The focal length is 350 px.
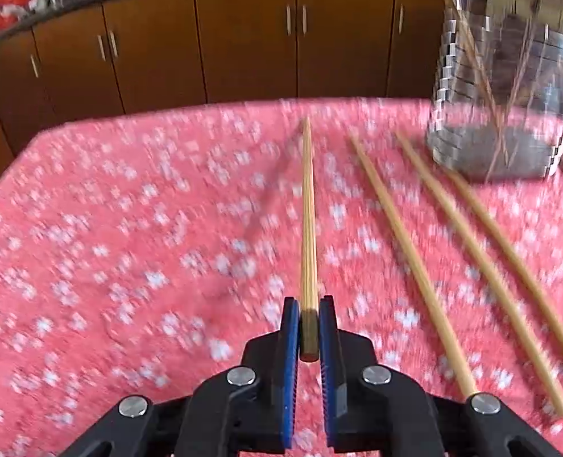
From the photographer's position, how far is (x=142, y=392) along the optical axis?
0.476 feet

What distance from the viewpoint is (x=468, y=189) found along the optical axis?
9.20 inches

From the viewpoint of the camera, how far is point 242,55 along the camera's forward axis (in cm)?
122.3

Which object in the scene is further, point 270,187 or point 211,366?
point 270,187

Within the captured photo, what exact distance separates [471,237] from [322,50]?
4.037ft

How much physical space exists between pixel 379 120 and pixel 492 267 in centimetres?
19.5

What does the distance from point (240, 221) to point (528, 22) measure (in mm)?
243

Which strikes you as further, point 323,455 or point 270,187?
point 270,187

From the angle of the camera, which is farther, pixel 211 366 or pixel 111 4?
pixel 111 4

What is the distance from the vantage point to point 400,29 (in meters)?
1.149

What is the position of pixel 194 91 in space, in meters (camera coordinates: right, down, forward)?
(-0.358, -0.550, 1.314)

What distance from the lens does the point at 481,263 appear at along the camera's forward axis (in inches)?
7.33

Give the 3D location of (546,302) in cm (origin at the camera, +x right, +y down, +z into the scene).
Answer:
(15.1, 4.5, 15.7)

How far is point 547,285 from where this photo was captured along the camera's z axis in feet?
0.563

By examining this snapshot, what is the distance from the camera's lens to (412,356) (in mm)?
153

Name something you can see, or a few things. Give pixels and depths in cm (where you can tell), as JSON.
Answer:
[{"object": "pink flowered tablecloth", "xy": [112, 248], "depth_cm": 21.4}, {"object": "wooden chopstick", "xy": [309, 214]}, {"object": "slatted metal utensil holder", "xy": [510, 89], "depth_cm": 20.2}]

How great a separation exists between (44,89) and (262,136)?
1.487m

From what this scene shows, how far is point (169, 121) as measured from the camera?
33.9 centimetres
